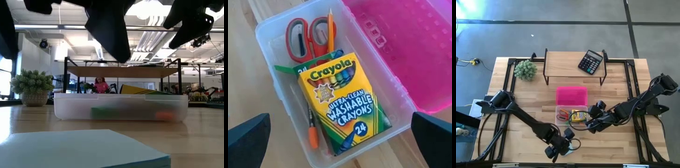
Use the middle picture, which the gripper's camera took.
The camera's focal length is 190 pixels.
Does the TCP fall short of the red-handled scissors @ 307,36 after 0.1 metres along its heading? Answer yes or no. yes
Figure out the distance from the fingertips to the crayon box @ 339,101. Approximately 3.9 inches.
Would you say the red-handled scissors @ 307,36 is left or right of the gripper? Going by the photo, left.
